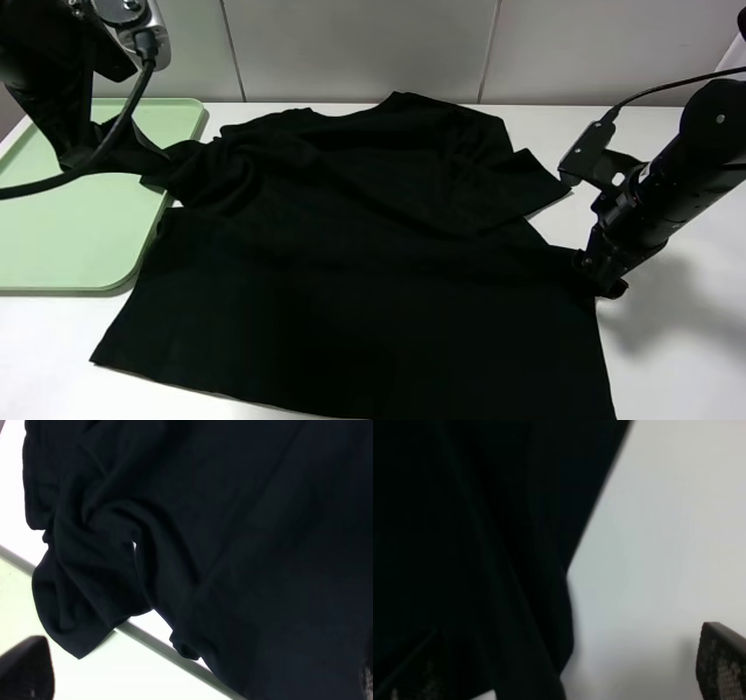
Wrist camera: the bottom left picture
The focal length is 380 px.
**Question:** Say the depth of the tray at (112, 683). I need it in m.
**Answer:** The tray at (112, 683) sits 0.372 m from the camera.

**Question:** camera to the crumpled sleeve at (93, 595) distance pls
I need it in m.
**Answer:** The crumpled sleeve at (93, 595) sits 0.352 m from the camera.

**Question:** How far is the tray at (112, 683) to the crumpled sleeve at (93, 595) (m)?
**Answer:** The segment joining the tray at (112, 683) and the crumpled sleeve at (93, 595) has a length of 0.091 m.

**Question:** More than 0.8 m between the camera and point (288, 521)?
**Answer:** Nope

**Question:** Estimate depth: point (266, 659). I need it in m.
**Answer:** From the lens, point (266, 659) is about 0.326 m away.

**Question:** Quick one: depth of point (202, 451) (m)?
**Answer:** In this image, the depth of point (202, 451) is roughly 0.348 m.

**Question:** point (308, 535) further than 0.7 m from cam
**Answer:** Nope

